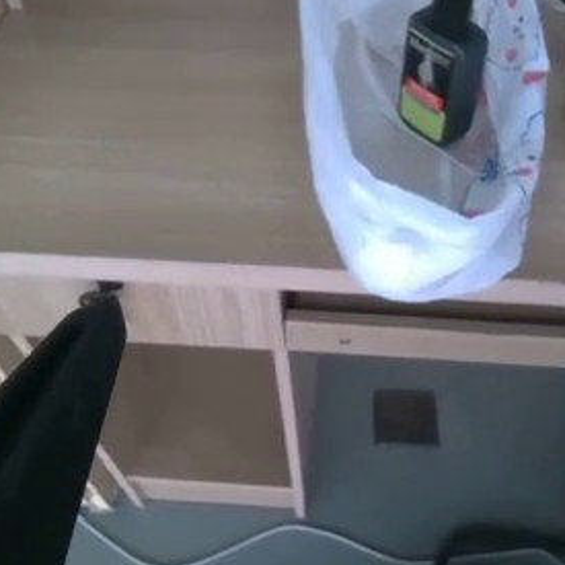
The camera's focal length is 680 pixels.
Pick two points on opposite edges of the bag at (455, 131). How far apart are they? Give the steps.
Real size ~ 17.0 cm
Opposite edges: (307, 131), (543, 131)
Size in the image = 543 - 307 = 236 px
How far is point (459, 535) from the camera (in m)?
1.086
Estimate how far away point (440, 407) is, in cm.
120.8
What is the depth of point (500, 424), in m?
1.190
